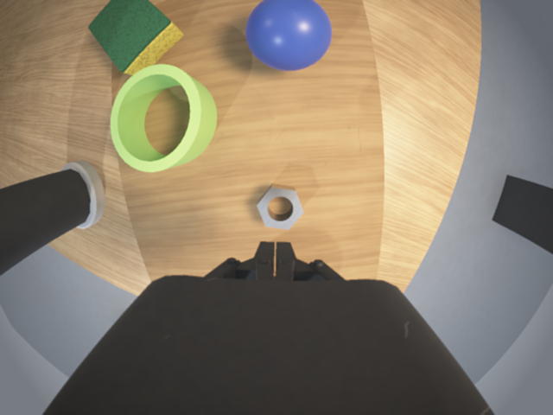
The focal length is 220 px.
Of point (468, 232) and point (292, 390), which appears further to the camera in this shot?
point (468, 232)

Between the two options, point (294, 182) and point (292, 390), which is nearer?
point (292, 390)

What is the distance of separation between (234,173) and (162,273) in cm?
16.3

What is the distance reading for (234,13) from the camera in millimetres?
167

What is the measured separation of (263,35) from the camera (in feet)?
0.42

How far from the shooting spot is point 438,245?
0.99 meters

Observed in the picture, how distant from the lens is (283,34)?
12.2cm

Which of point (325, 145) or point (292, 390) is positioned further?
point (325, 145)

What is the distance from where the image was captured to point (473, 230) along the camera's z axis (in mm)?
972

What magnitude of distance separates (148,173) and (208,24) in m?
0.17

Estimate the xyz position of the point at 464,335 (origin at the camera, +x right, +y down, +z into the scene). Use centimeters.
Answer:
(173.4, 118.4, 128.6)

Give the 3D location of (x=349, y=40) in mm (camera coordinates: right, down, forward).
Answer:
(75, -172, 175)

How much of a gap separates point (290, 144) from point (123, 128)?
16.4 cm

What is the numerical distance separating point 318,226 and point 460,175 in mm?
1138

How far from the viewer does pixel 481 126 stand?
79.6 centimetres

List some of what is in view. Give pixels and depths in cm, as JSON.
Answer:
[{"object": "sponge", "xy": [134, 34], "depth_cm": 13.7}, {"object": "ball", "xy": [289, 33], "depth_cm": 12.1}, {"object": "nut", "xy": [283, 218], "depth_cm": 21.7}]

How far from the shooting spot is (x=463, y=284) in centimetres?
109.2

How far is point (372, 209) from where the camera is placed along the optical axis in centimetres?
22.8
